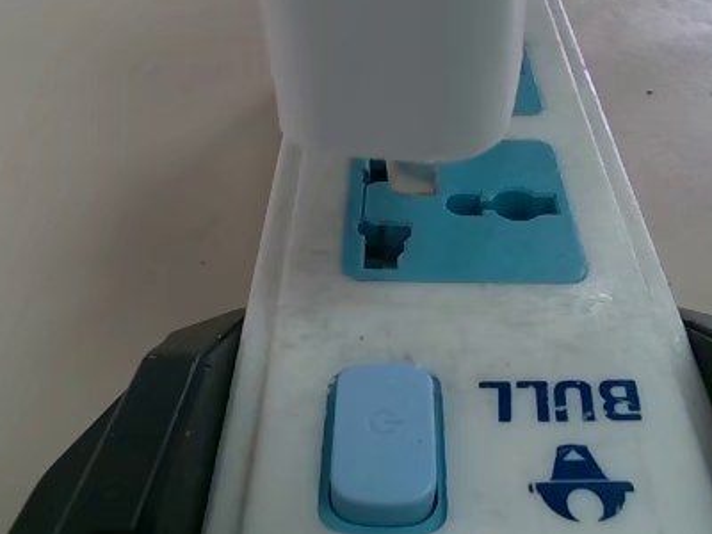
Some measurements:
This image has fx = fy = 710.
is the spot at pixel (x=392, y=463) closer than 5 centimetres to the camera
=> No.
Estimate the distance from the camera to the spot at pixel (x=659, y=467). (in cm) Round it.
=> 7 centimetres.
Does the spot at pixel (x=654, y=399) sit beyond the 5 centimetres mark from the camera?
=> Yes.
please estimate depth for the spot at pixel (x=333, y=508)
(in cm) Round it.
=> 7 centimetres.
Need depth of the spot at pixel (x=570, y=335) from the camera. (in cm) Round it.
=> 9 centimetres.
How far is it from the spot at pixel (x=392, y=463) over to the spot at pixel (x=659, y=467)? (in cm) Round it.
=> 3 centimetres.
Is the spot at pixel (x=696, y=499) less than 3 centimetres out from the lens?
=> No.
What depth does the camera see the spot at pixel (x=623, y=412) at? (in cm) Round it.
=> 8 centimetres.
